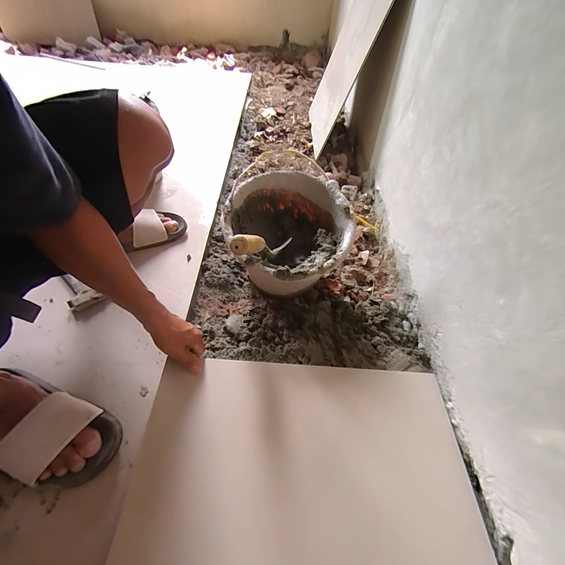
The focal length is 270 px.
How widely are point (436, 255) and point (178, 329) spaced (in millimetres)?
514

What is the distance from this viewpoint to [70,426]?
1.340ft

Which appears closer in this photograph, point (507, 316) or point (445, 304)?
point (507, 316)

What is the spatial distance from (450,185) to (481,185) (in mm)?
93

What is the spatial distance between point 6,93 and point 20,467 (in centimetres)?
45.9

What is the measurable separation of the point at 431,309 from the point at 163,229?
2.152ft

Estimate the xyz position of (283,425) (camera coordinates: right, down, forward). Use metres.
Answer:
(0.001, 0.251, 0.476)

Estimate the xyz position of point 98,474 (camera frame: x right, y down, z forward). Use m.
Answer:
(-0.265, 0.276, 0.392)

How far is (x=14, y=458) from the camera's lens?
375 mm

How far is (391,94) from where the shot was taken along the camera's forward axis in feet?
2.565

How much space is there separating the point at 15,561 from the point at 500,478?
65.2 cm

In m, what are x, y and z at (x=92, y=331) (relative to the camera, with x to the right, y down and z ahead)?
(-0.386, 0.100, 0.552)

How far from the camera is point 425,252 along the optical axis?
1.964ft

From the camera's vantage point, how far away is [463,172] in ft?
1.594

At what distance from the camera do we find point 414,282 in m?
0.632

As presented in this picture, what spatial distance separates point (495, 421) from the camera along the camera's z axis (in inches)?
15.47

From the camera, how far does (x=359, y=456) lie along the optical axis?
0.479 metres

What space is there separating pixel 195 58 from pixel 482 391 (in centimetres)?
240.3

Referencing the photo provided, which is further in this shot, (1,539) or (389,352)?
(389,352)

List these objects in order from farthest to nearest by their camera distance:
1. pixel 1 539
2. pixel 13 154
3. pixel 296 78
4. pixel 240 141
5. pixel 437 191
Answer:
pixel 296 78 > pixel 240 141 > pixel 437 191 > pixel 1 539 > pixel 13 154

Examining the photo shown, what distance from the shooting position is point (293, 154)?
110.8 cm

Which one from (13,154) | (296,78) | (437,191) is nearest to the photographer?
(13,154)
